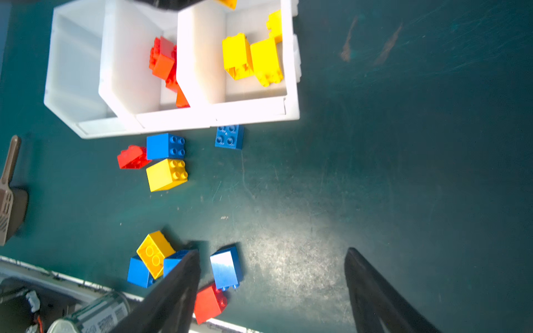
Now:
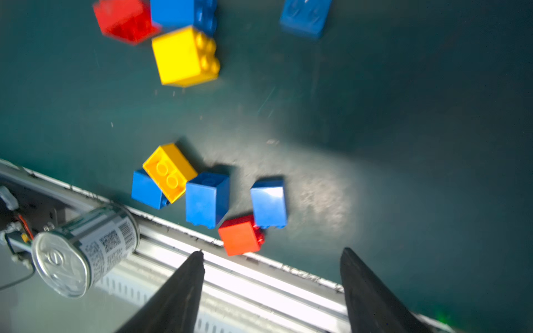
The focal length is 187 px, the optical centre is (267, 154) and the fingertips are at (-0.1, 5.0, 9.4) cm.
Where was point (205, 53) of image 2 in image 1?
[175, 170]
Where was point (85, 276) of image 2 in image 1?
out of view
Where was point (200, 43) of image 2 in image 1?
[172, 165]
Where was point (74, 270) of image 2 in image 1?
out of view
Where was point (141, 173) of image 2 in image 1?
[136, 258]
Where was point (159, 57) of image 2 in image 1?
[149, 176]
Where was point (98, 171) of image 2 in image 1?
[105, 263]
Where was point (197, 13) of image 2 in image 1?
[170, 150]
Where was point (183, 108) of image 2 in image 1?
[166, 204]
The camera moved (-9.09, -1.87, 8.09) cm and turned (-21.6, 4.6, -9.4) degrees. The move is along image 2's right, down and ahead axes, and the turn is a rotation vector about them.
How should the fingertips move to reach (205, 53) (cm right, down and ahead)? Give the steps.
Same point in image 1: (175, 170)
Lens distortion: small
Corrected for the turn = (175, 170) rotated by (21.6, -4.6, 9.4) degrees = (154, 78)
Shift in x = 154 − 205 = -51 px
Pixels from centre = 154 − 267 = -113 px
Depth = (focal length × move right − pixels from centre × move ahead) ÷ shift = (187 × (-9.09) − (-113) × 8.09) ÷ (-51) = (-1699.83 − (-914.17)) ÷ (-51) = -785.66 ÷ (-51) = 15.4 cm
Right of the camera ≈ -5.1 cm
Down from the camera ≈ -7.7 cm
From the fingertips = (right, down, depth) − fingertips = (-5.1, -7.7, 15.4) − (-0.1, 5.0, 9.4) = (-5.0, -12.7, 6.0) cm
Would closing now pinch that exact spot? no
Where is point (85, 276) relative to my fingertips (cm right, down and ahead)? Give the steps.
Same point in image 1: out of view, so can't triangulate
Depth by eye ≈ 19.2 cm
Right of the camera ≈ -18.6 cm
Down from the camera ≈ 11.8 cm
From the fingertips = (right, down, depth) − fingertips = (-18.6, 11.8, 19.2) − (-0.1, 5.0, 9.4) = (-18.5, 6.8, 9.8) cm
Would closing now pinch that exact spot? no
